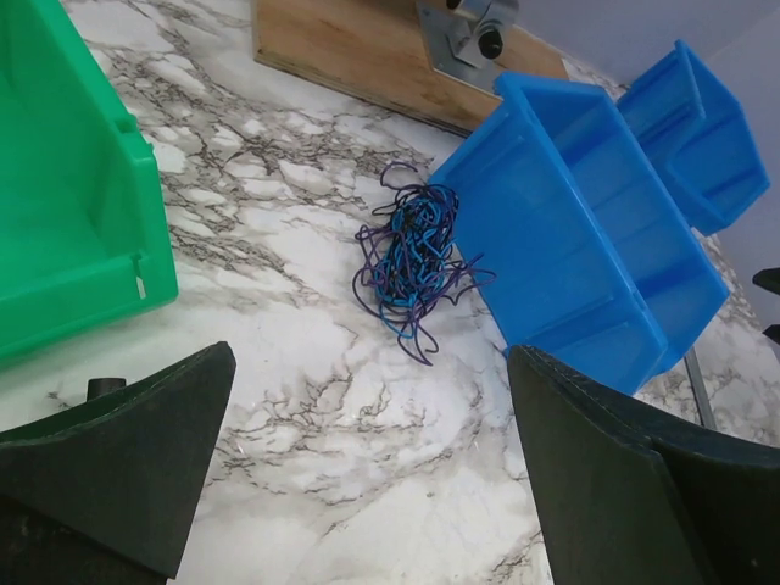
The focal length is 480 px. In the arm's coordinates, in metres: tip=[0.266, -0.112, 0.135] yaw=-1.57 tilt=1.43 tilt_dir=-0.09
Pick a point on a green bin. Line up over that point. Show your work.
Green bin: at (85, 244)
Going straight down, the gripper lands at: (249, 440)
Gap right in the image ≈ -0.096 m
Gap up in the image ≈ 0.080 m
Image right, in the arm's axes = (cos(yaw), sin(yaw)) = (cos(-1.57), sin(-1.57)) = (0.001, -1.000)
Image up, in the arm's axes = (-sin(yaw), cos(yaw)) = (1.000, 0.001)
Move = gap right * image right + gap up * image up = -0.096 * (0.001, -1.000) + 0.080 * (1.000, 0.001) = (0.080, 0.096) m
New position = tip + move = (0.266, -0.112) + (0.080, 0.096) = (0.346, -0.016) m
Length of the move = sqrt(0.080^2 + 0.096^2) = 0.125 m
Lined up before the move (within 0.02 m)? 0.125 >= 0.02, so no
